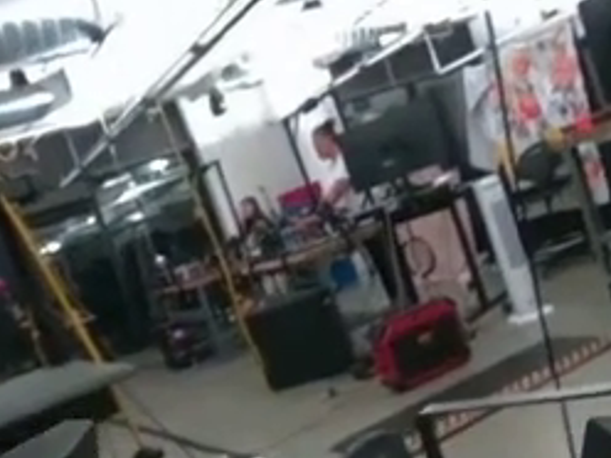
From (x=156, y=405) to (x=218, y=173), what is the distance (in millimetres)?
1565

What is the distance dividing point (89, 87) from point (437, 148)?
2.329 meters

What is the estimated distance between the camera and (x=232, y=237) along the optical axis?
5240mm

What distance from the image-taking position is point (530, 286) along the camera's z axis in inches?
188.33

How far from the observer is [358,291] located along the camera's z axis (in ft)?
16.016

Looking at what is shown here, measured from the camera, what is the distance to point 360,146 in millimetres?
4575

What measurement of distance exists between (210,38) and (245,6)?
11.91 inches

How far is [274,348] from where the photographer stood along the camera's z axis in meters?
4.792

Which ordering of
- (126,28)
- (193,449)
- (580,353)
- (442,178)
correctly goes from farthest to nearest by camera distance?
1. (126,28)
2. (442,178)
3. (193,449)
4. (580,353)

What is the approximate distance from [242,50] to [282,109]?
0.464 m

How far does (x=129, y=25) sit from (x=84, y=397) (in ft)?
14.611

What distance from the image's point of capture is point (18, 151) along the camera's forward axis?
17.257 ft

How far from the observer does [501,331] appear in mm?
4654

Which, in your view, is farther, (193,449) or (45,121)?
(45,121)

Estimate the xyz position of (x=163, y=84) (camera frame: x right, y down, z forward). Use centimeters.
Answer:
(-93.2, -93.0, 530.7)

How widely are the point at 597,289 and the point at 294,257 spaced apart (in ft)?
5.981

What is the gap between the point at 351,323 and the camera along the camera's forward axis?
15.952ft

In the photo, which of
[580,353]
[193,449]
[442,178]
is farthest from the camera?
[442,178]

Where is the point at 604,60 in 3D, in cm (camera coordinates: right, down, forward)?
(105.2, -58.7, 292.1)

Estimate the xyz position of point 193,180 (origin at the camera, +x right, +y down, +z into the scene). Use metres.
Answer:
(-0.754, -0.311, 5.373)

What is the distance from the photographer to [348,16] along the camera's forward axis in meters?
5.396

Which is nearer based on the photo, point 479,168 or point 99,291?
point 479,168
